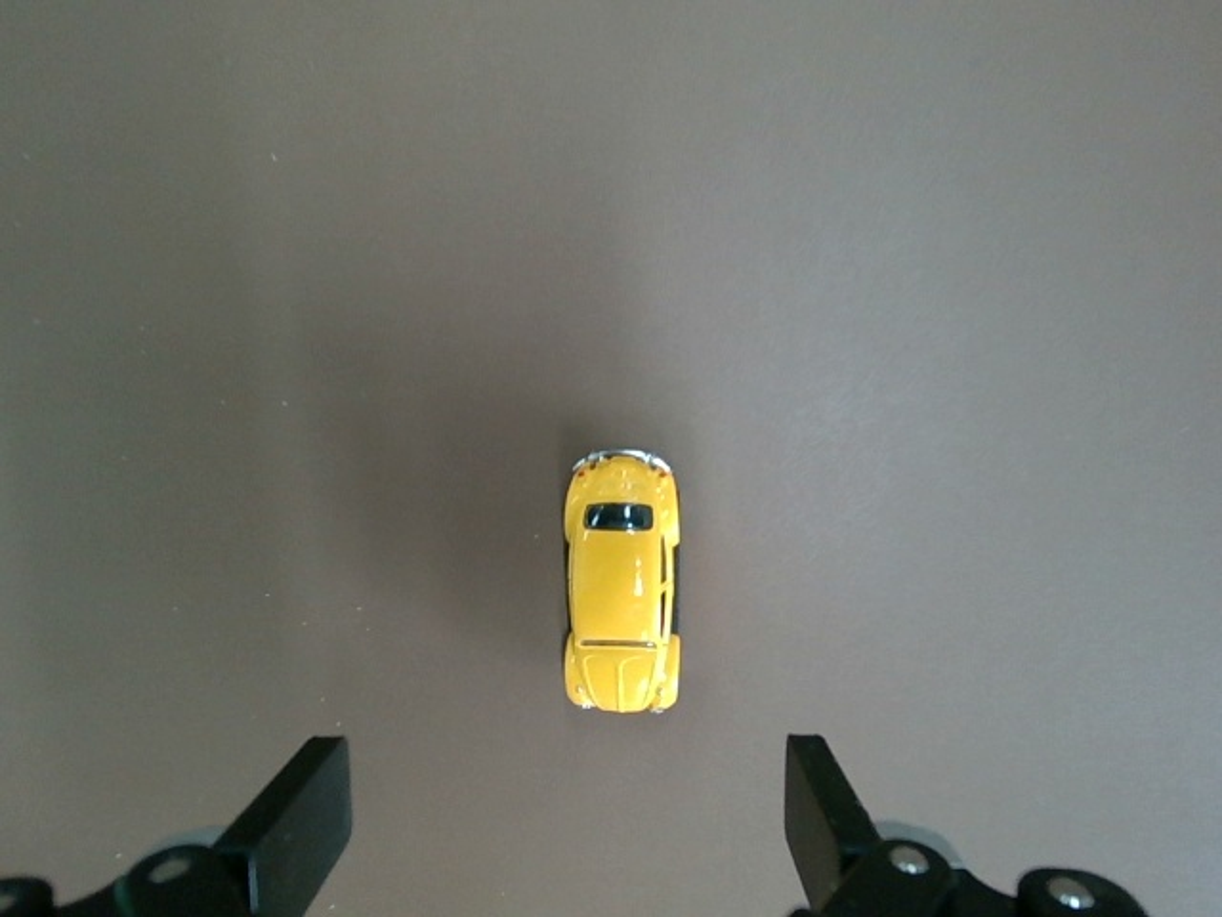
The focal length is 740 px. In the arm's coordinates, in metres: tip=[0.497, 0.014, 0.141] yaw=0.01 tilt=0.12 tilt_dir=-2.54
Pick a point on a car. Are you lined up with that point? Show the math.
Car: pixel (621, 585)
Going straight down, the gripper lands at: (619, 587)
Error right in the picture ≈ 0.001 m
Error up in the picture ≈ 0.000 m
Picture right, in the arm's axes = (cos(yaw), sin(yaw)) = (cos(0.01), sin(0.01)) = (1.000, 0.010)
Picture up, in the arm's axes = (-sin(yaw), cos(yaw)) = (-0.010, 1.000)
Move = error right × picture right + error up × picture up = 0.001 × (1.000, 0.010) + 0.000 × (-0.010, 1.000) = (0.001, 0.000) m
Goal = tip + move = (0.497, 0.014) + (0.001, 0.000) = (0.498, 0.014) m
Length of the move = √(0.001² + 0.000²) = 0.001 m
Lined up (within 0.02 m)? 0.001 < 0.02, so yes
